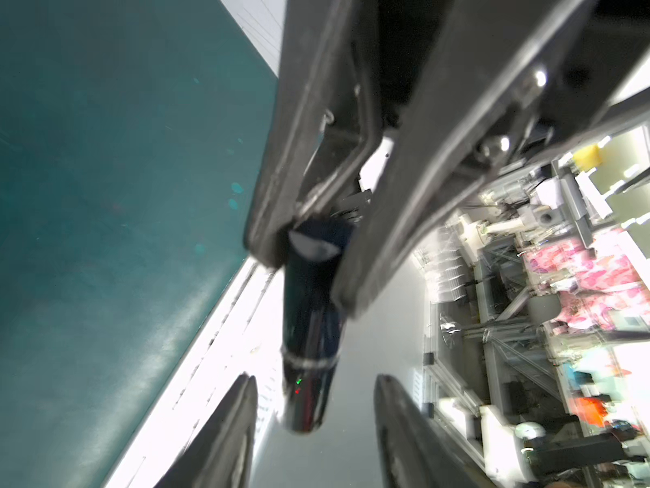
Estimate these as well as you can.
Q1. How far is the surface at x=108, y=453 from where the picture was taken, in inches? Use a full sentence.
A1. Measured from the camera, the surface at x=108, y=453 is 8.9 inches away.

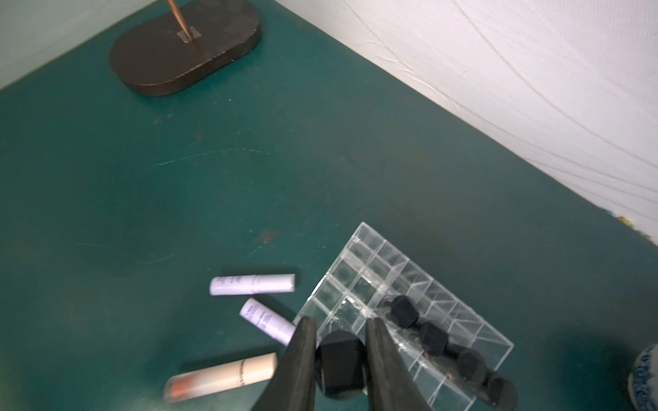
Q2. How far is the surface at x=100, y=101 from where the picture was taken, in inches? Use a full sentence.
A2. Measured from the camera, the surface at x=100, y=101 is 12.4 inches away.

